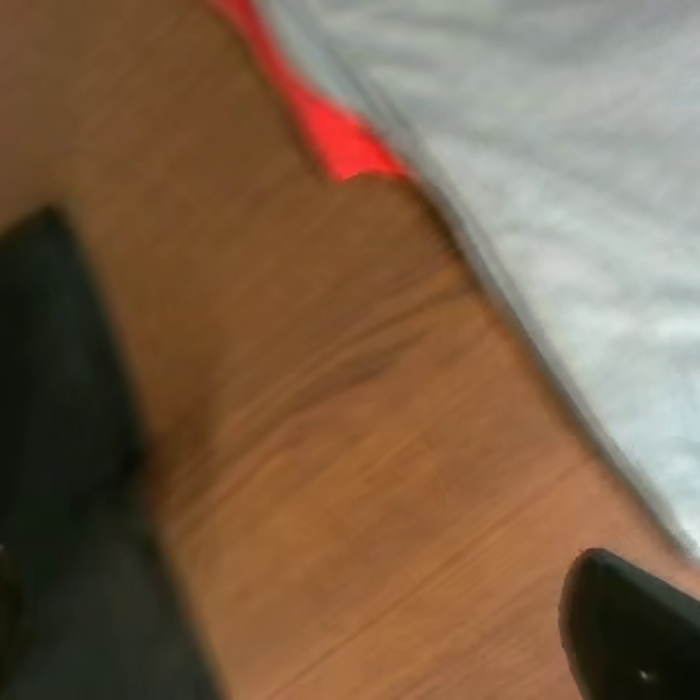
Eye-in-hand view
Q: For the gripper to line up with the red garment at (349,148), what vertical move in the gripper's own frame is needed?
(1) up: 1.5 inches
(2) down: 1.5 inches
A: 1
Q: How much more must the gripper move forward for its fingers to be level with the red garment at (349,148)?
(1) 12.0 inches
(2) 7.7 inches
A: 2
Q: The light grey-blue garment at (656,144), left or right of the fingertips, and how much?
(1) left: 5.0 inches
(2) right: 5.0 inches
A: 2
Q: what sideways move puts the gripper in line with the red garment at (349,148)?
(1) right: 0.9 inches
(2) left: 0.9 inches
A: 1
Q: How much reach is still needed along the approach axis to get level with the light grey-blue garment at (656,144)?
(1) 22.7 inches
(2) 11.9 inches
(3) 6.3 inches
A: 3
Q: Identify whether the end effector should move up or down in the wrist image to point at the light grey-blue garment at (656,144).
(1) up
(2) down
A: 1
